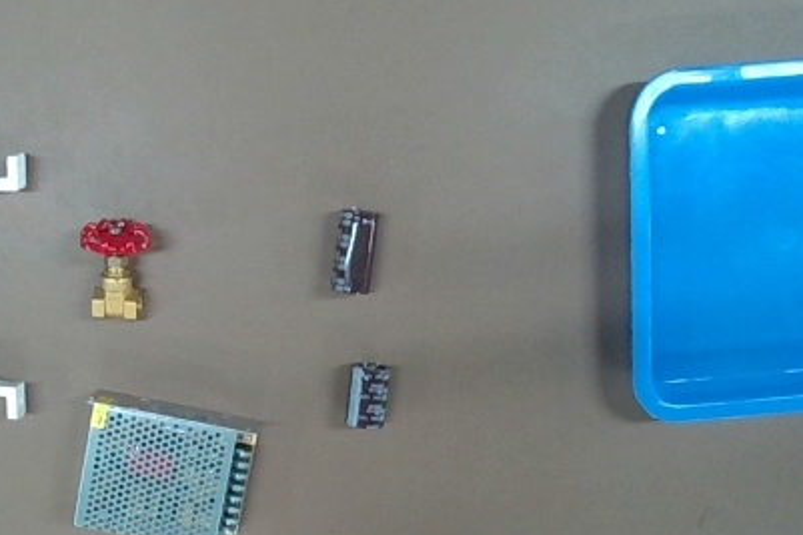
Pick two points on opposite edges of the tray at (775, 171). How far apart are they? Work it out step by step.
Real size ≈ 26.2 cm
Edges: (775, 63), (775, 411)
Apparent size = 411 - 63 = 348 px
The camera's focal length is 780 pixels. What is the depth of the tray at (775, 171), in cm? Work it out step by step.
Distance from the camera = focal length * real size / apparent size = 780 * 26.2 / 348 = 58.7 cm
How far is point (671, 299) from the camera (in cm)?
61.2
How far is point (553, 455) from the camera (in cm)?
63.1
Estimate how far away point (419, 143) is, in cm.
59.0
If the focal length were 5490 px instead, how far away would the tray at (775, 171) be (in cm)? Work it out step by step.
Distance from the camera = focal length * real size / apparent size = 5490 * 26.2 / 348 = 413.3 cm
